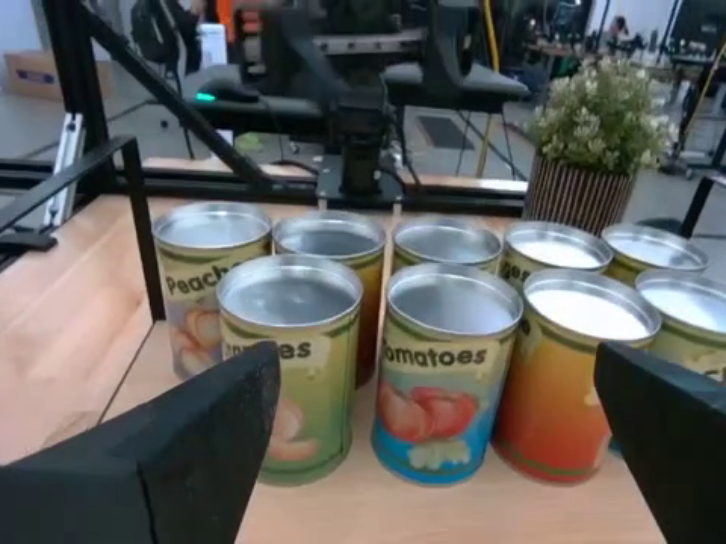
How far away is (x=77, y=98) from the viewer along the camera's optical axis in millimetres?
643

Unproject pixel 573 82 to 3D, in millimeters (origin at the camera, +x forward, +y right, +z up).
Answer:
(557, 247, 222)

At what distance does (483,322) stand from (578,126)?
40.3cm

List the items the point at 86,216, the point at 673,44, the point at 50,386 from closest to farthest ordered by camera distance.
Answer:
the point at 50,386 < the point at 86,216 < the point at 673,44

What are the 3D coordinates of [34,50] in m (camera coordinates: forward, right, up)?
(4.283, -2.725, 1.847)

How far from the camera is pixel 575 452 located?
0.821ft

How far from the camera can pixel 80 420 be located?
34.3 cm

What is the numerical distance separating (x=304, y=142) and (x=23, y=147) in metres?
2.857

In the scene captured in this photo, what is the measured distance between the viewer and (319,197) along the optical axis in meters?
0.688

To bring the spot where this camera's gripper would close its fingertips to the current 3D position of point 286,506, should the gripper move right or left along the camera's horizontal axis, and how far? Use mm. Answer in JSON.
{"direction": "left", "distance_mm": 56}

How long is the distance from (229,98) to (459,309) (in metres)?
0.922

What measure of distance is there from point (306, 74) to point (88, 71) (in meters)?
0.444

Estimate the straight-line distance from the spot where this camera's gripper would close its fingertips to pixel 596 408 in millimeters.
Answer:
169

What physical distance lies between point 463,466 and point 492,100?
903 millimetres

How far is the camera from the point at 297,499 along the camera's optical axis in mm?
253

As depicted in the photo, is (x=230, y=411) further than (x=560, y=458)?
No

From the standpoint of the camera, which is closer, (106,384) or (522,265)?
(522,265)

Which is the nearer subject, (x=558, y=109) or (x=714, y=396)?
(x=714, y=396)

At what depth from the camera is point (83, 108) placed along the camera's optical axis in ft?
2.132

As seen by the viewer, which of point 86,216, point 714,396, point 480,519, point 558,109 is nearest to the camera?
point 714,396

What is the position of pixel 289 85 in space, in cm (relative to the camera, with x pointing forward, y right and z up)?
(34.9, -5.0, 13.1)

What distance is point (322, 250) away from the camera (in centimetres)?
29.3

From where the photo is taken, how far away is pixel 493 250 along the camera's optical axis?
30.3 cm

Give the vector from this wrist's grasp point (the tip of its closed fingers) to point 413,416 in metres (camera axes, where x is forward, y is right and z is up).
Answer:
(0.139, 0.008, -0.053)

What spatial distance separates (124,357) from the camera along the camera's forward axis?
40.5cm

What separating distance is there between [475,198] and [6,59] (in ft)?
15.539

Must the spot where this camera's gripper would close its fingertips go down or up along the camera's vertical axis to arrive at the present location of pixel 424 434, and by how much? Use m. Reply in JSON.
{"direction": "down", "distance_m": 0.064}
